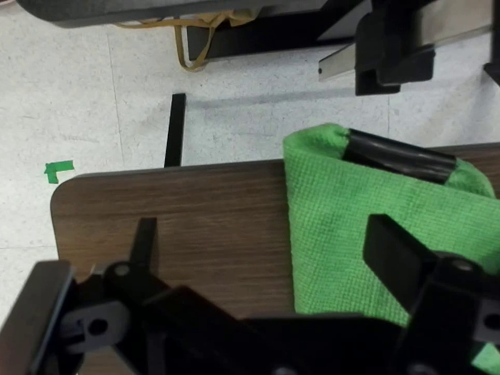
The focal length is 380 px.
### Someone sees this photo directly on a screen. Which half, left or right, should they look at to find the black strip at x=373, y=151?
right

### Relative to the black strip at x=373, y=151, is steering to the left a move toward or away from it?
away from

